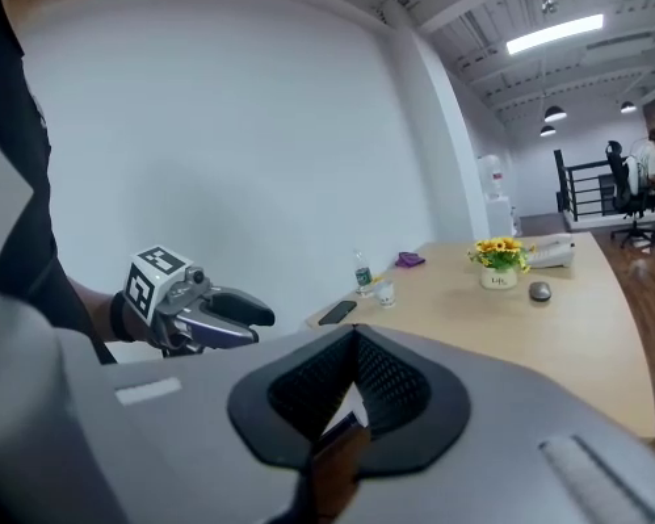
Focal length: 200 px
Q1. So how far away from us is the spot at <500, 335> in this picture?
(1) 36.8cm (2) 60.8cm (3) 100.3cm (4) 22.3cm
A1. (1) 36.8cm

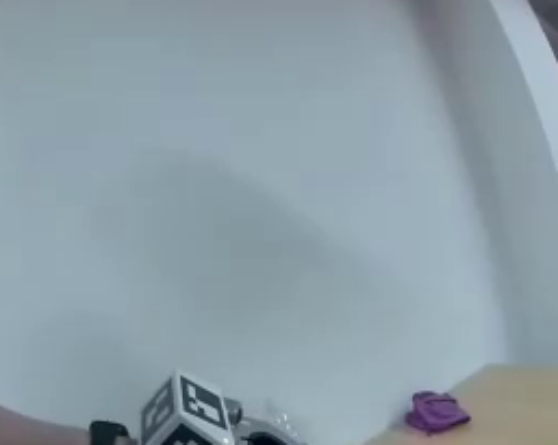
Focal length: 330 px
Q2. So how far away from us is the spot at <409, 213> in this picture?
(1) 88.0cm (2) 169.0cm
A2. (1) 88.0cm

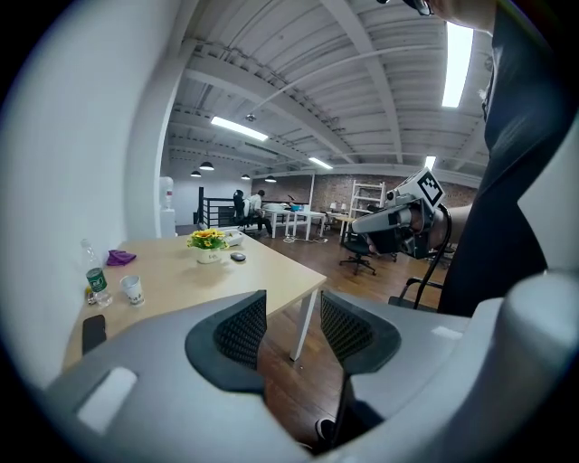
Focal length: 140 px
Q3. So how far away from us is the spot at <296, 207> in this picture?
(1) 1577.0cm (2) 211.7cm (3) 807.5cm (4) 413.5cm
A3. (4) 413.5cm

